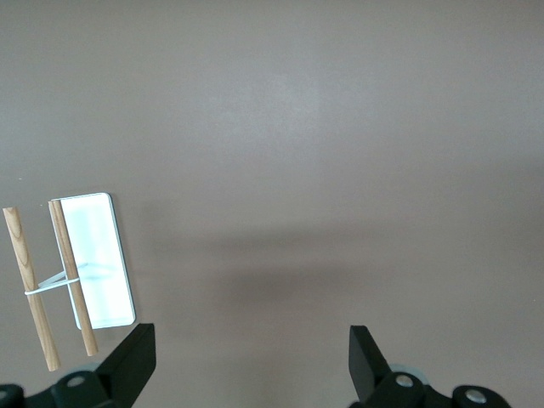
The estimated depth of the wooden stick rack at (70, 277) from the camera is 475 mm.
